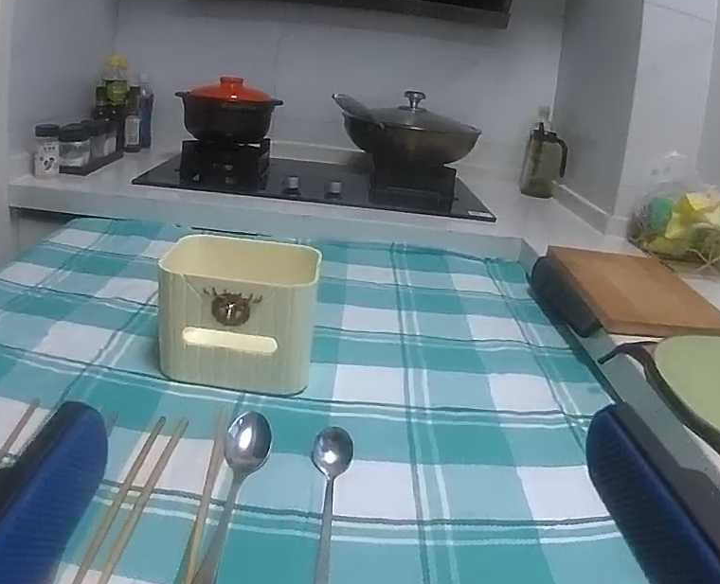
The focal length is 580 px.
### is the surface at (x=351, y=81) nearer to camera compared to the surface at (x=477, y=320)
no

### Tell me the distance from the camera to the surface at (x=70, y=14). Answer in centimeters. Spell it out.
one hundred eleven centimetres

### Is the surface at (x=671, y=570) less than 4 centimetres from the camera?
no

